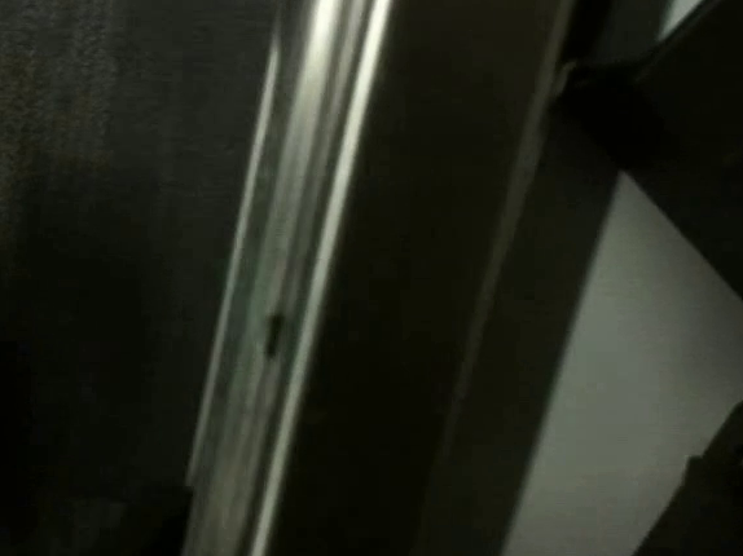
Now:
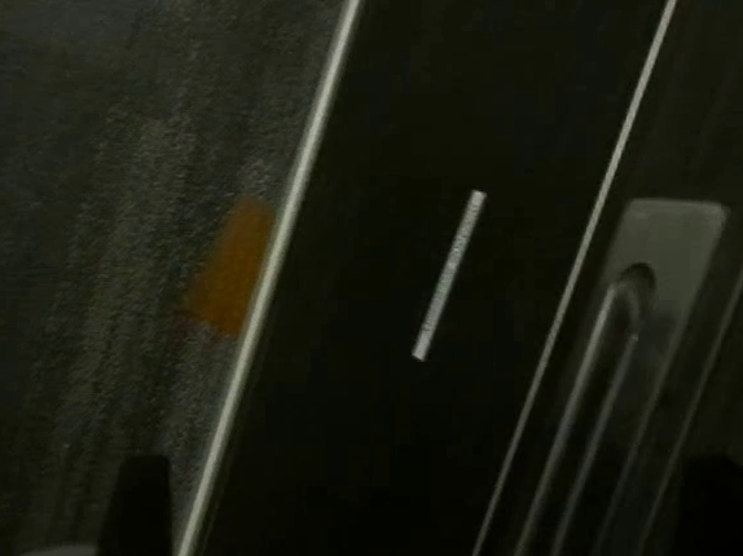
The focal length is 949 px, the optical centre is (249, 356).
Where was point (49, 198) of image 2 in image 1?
[241, 147]
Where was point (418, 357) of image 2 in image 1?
hidden
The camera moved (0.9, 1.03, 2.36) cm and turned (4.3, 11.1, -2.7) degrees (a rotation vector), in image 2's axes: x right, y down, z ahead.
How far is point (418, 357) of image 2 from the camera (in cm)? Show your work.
In image 1: hidden, so can't triangulate
Depth ~ 50.4 cm
